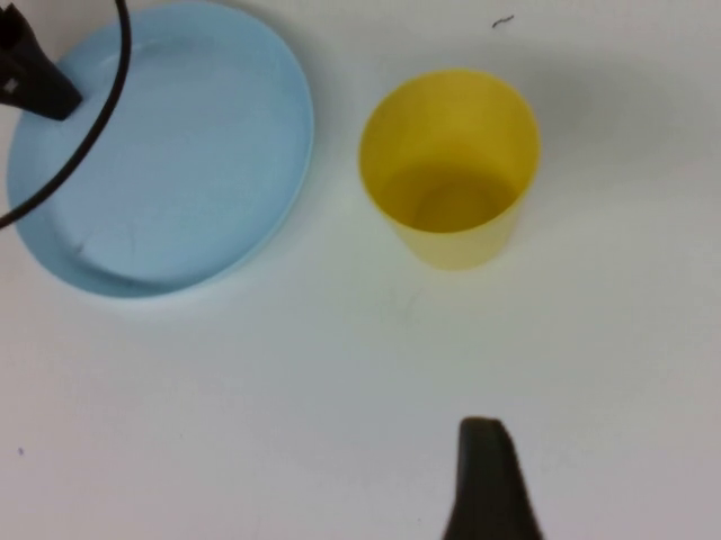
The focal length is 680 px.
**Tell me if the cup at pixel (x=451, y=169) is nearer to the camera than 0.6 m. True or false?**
True.

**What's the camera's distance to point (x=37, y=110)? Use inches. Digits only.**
16.9

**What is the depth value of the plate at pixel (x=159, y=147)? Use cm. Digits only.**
42.5

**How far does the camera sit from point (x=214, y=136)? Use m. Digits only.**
0.420

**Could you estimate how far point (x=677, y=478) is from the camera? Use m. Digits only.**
0.326

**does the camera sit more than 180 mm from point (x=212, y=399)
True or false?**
True.

